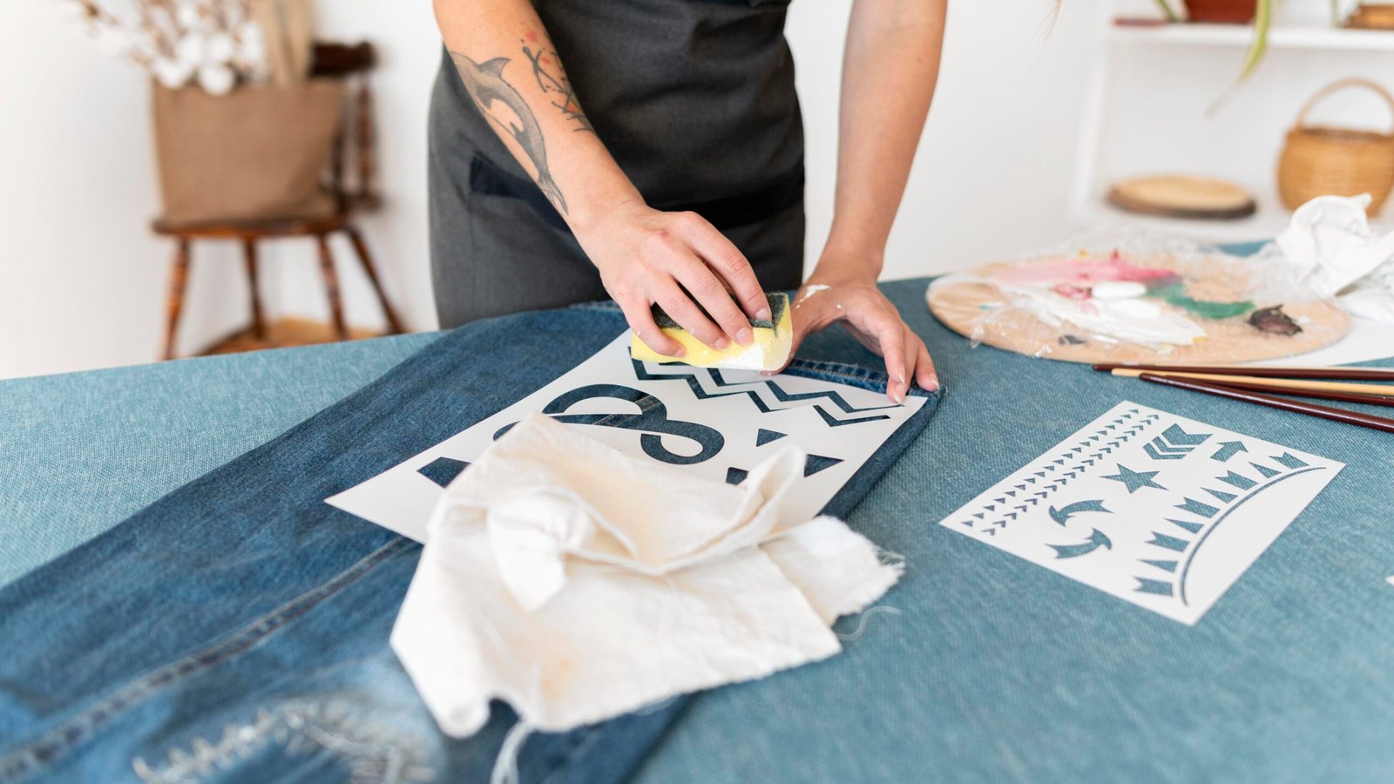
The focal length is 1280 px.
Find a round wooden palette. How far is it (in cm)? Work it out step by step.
Position in the image: (1080, 346)
Edges: (930, 308), (1349, 325)
Size in the image = √((1349 − 930)² + (325 − 308)²) = 419 px
Real size ≈ 32.4 cm
Depth = focal length × real size ÷ size in the image = 1280 × 32.4 ÷ 419 = 99.0 cm
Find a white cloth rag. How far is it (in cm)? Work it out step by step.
Position in the image: (618, 582)
Edges: (404, 603), (898, 565)
Size in the image = √((898 − 404)² + (603 − 565)²) = 495 px
Real size ≈ 24.4 cm
Depth = focal length × real size ÷ size in the image = 1280 × 24.4 ÷ 495 = 63.1 cm
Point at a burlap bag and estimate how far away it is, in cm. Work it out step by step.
Position in the image: (246, 151)
Edges: (159, 165), (334, 137)
Size in the image = √((334 − 159)² + (165 − 137)²) = 177 px
Real size ≈ 27.7 cm
Depth = focal length × real size ÷ size in the image = 1280 × 27.7 ÷ 177 = 200.3 cm
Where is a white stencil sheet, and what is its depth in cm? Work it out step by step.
Position in the image: (668, 408)
Edges: (325, 500), (923, 403)
Size in the image = √((923 − 325)² + (500 − 403)²) = 606 px
Real size ≈ 38.9 cm
Depth = focal length × real size ÷ size in the image = 1280 × 38.9 ÷ 606 = 82.2 cm
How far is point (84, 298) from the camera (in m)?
2.076
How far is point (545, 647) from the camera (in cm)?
60.3
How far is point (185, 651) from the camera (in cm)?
61.5
